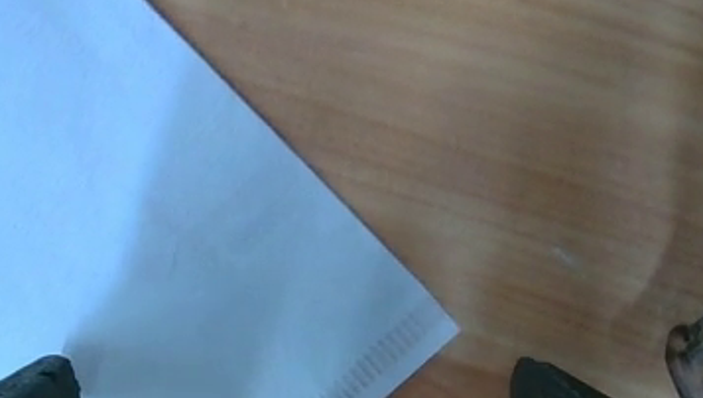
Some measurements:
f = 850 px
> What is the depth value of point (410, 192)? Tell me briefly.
I'd say 14.8 centimetres.
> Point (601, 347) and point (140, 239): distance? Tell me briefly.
8.4 centimetres
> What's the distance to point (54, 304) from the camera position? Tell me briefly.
The depth is 14.6 centimetres.
